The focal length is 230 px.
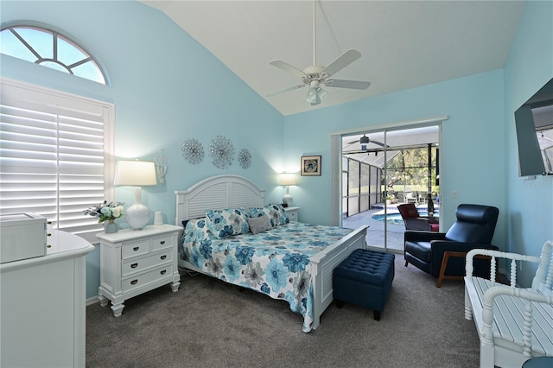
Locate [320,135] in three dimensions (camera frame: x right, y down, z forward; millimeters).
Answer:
(962, -1076, 5180)

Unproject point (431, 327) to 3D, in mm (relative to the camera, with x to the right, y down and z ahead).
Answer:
(1426, 1323, 2160)

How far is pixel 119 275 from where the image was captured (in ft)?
7.76

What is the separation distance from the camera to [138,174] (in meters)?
2.67

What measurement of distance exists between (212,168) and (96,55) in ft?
6.63

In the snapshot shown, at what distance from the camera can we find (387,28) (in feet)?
10.1

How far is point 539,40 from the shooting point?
2.23 meters

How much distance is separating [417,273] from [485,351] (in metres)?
2.30

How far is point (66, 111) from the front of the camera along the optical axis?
245cm

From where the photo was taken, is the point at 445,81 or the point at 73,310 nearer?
the point at 73,310

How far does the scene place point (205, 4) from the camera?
3148mm

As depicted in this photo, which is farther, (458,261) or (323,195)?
(323,195)

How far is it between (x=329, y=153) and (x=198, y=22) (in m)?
3.27

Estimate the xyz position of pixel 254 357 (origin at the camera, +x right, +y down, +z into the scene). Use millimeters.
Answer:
(-170, 1338, 1815)

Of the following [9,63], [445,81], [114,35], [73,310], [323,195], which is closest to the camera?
[73,310]

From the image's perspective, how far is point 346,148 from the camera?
5254mm

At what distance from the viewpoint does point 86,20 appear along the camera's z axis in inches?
102

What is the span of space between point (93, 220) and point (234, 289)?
5.95 feet

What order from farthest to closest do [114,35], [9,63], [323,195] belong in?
[323,195] → [114,35] → [9,63]

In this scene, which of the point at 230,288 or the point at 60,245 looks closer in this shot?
the point at 60,245

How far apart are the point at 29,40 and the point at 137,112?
1.09 meters

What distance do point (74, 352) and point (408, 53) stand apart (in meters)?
4.65

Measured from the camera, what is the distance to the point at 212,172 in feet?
13.1
